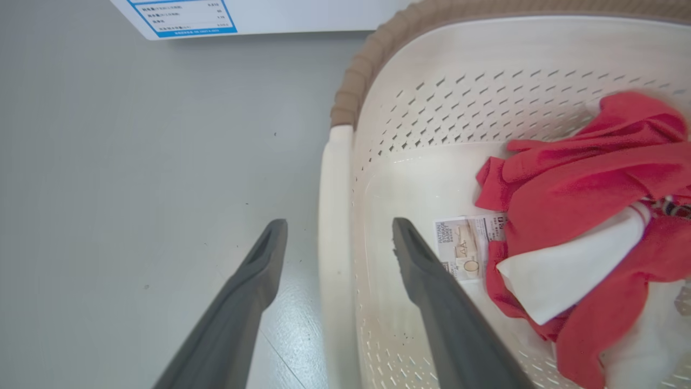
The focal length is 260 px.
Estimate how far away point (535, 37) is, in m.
0.131
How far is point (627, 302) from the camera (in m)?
0.156
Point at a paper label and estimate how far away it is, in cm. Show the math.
Location: (464, 233)
Endpoints: (470, 216), (475, 280)
Size in pixels = √((475 − 470)² + (280 − 216)²) = 64 px
Real size ≈ 5.7 cm
Depth = focal length × real size / size in pixels = 260 × 5.7 / 64 = 23.2 cm
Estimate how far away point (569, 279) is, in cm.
16.8
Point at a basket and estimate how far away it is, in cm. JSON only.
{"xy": [478, 73], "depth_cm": 15.5}
